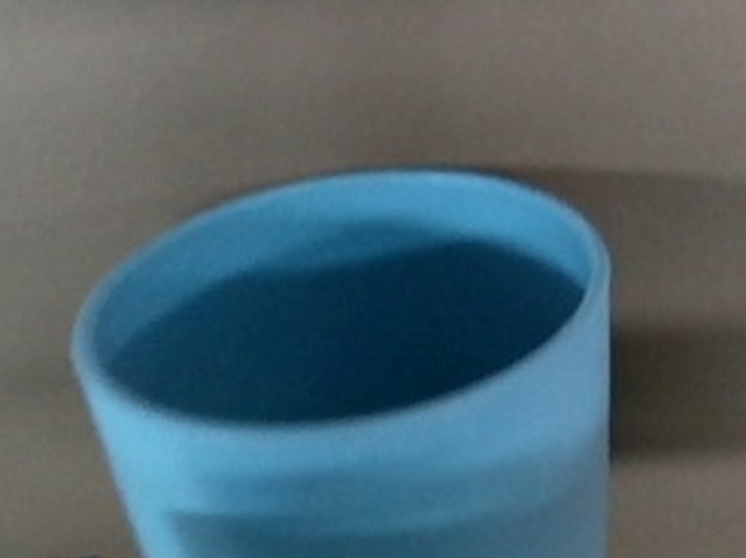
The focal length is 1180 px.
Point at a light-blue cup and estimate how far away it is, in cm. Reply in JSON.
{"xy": [350, 374], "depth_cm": 21.3}
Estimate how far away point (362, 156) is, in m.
0.205
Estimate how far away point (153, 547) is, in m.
0.168
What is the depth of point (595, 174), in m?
0.202
